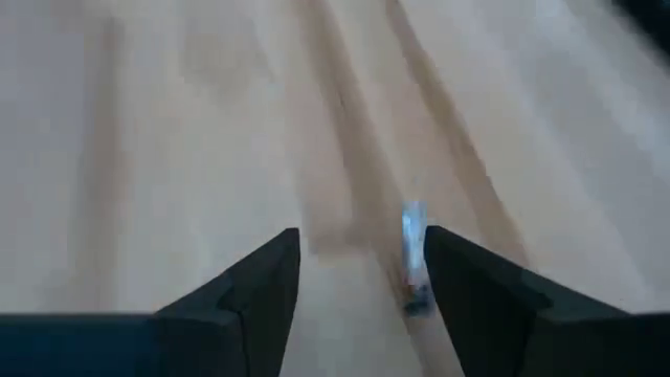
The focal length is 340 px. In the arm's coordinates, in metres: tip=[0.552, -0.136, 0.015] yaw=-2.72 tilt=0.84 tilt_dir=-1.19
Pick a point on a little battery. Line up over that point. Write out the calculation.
Little battery: at (415, 257)
Spot straight below the gripper: (360, 263)
Gap right in the picture ≈ 0.021 m
Gap up in the picture ≈ 0.003 m
Picture right, in the arm's axes = (cos(yaw), sin(yaw)) = (cos(-2.72), sin(-2.72)) = (-0.912, -0.409)
Picture up, in the arm's axes = (-sin(yaw), cos(yaw)) = (0.409, -0.912)
Move = gap right · picture right + gap up · picture up = 0.021 · (-0.912, -0.409) + 0.003 · (0.409, -0.912) = (-0.018, -0.011) m
Target = tip + move = (0.552, -0.136) + (-0.018, -0.011) = (0.534, -0.147) m
Length of the move = √((-0.018)² + (-0.011)²) = 0.021 m
Lined up before moving (within 0.02 m)? 0.021 ≥ 0.02, so no
